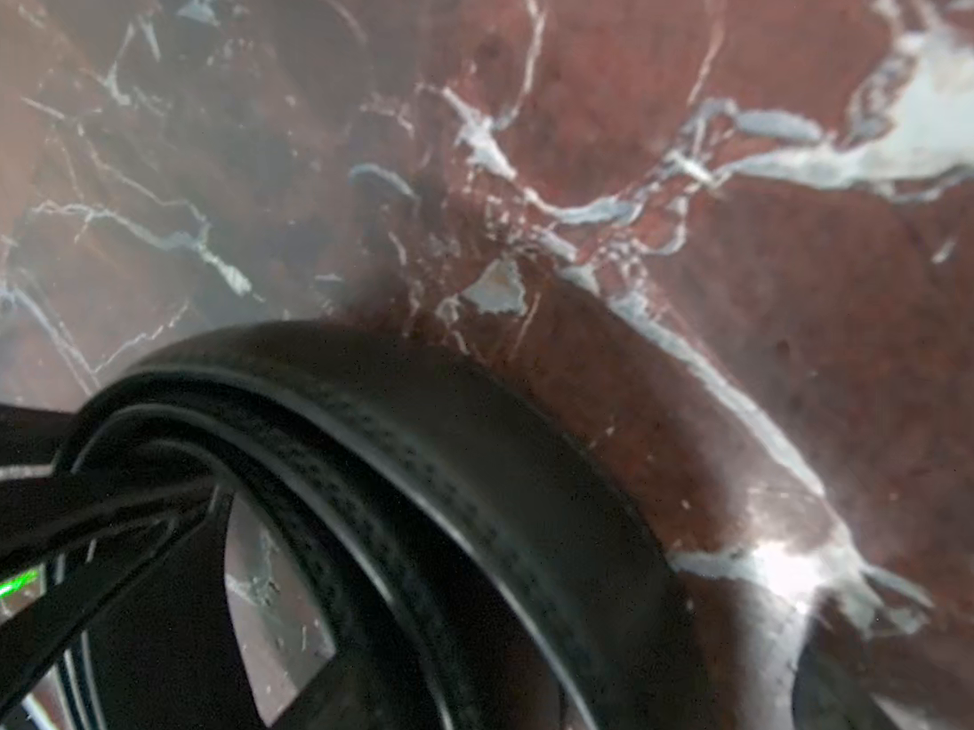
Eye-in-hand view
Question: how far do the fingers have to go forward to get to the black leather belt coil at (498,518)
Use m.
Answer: 0.005 meters

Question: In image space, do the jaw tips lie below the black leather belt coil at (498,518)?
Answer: yes

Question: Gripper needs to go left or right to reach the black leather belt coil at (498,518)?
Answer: left

